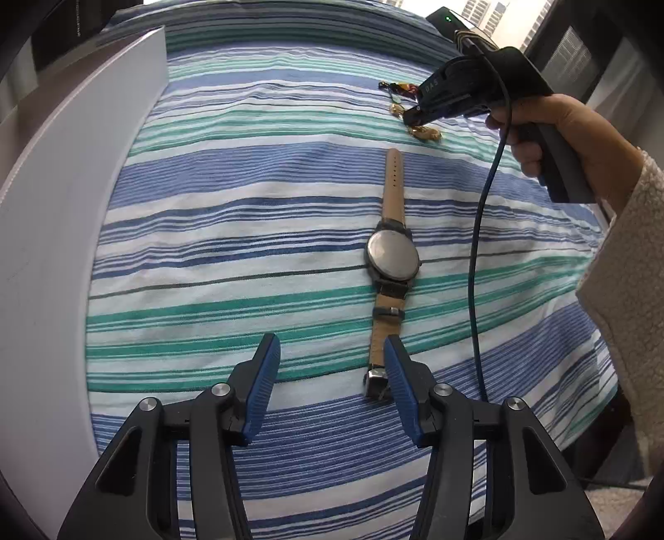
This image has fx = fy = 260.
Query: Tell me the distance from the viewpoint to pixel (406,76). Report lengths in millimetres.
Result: 360 millimetres
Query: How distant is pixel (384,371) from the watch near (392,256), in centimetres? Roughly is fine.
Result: 7 centimetres
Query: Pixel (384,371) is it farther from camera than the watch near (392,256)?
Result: No
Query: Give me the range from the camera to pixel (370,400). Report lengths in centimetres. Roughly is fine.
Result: 13 centimetres
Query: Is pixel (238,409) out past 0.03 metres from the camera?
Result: Yes
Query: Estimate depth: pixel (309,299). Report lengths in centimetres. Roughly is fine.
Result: 15 centimetres
